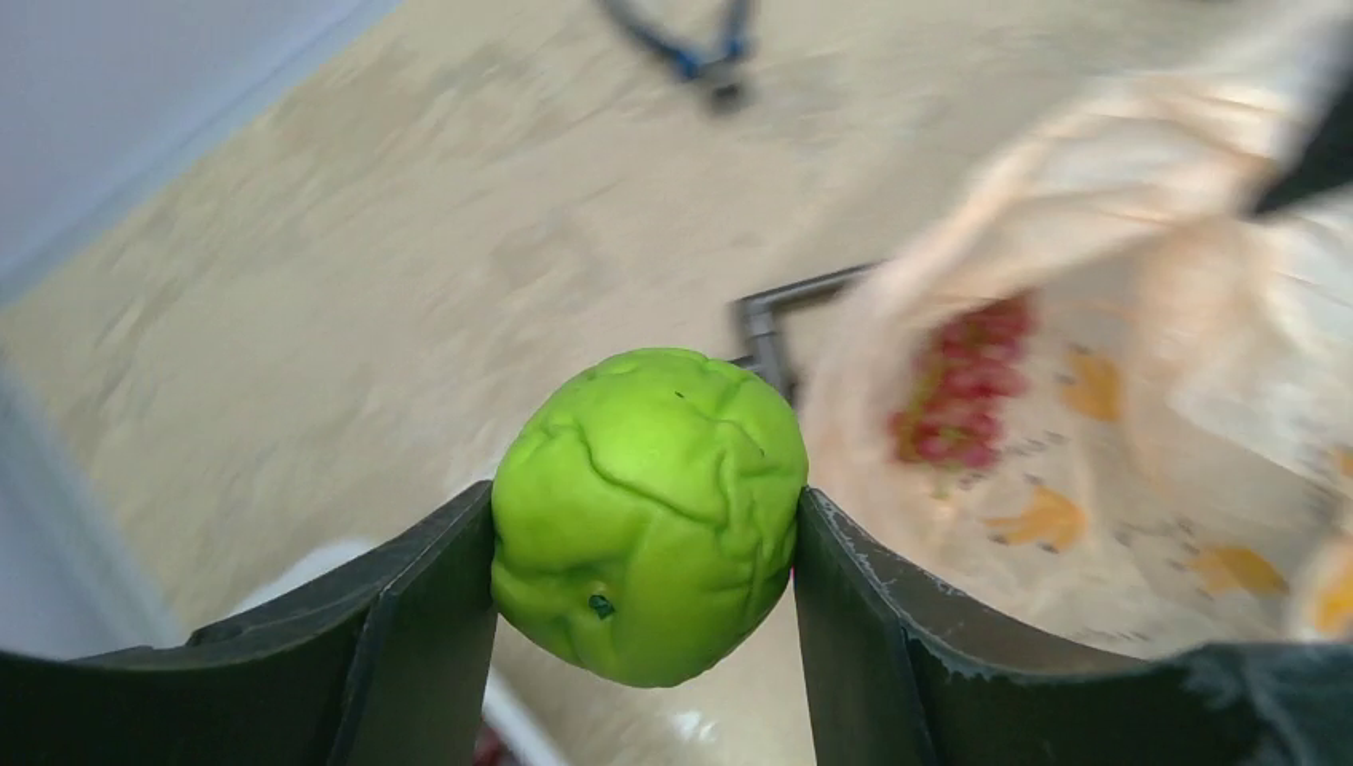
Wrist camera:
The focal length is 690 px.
Input: Does hugging the left side of the frame give less or more clearance from the bag @ <1135, 519> than hugging the right side?
Output: more
Input: If I add a logo on one half, which half makes it overlap the part of the bag @ <1135, 519>, right or left?
Output: right
